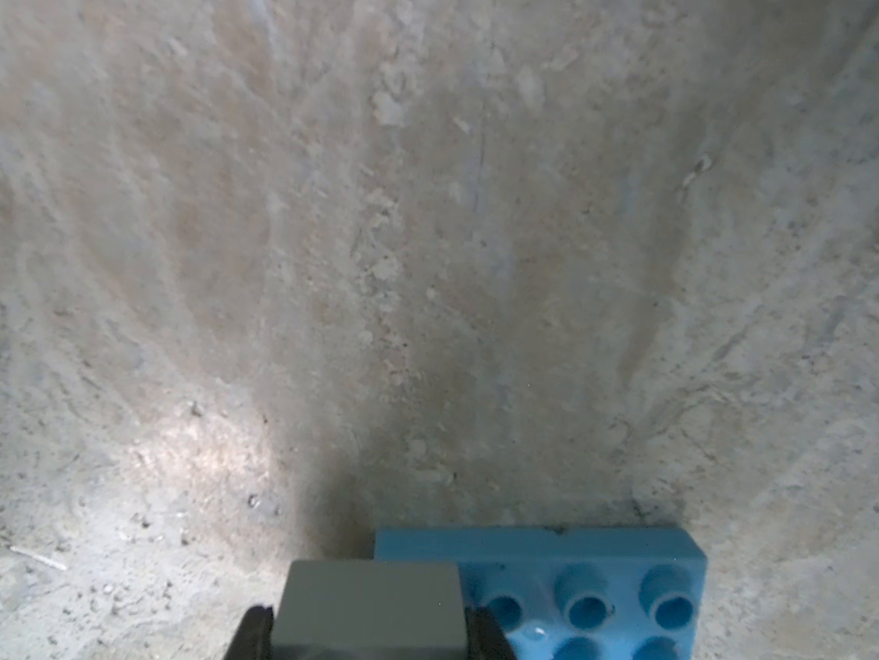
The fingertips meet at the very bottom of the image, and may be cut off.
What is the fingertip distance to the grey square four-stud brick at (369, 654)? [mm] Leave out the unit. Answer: 15
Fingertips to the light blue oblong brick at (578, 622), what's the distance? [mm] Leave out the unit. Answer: 39
